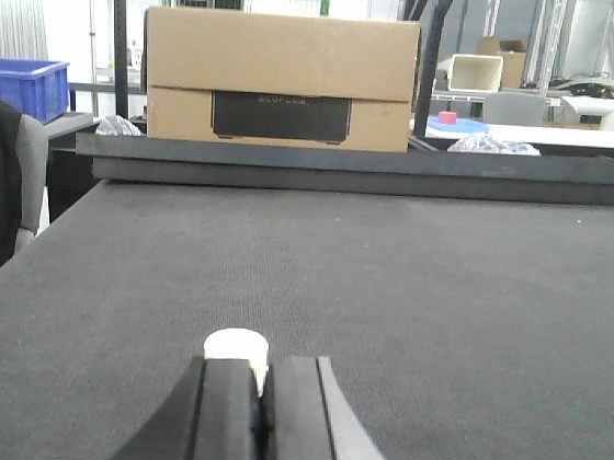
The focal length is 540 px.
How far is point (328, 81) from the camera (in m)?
0.95
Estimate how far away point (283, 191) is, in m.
0.96
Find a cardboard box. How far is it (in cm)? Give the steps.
Location: (235, 77)
Opposite edges: (144, 71), (412, 88)
Size in the image = √((412 − 144)² + (88 − 71)²) = 269 px
Actual size ≈ 47.4 cm
Depth = focal length × actual size / size in the image = 540 × 47.4 / 269 = 95.2 cm
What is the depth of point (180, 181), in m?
0.97
